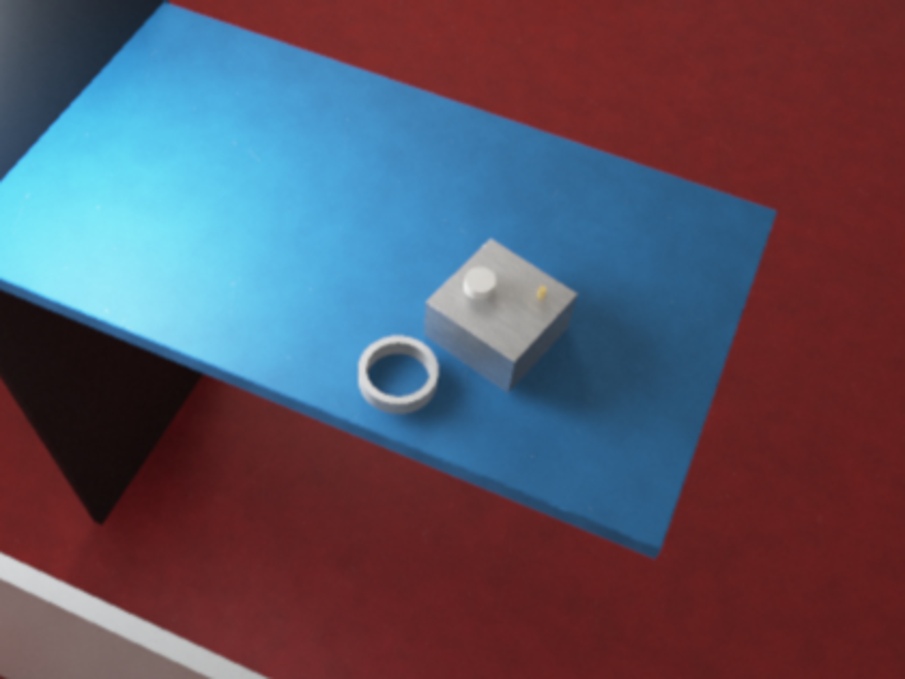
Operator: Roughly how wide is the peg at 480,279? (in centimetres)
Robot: 3.6cm
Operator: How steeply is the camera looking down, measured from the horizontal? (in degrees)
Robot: 56°
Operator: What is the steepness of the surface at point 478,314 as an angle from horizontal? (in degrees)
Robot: 0°
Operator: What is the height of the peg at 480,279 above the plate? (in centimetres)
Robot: 1.5cm
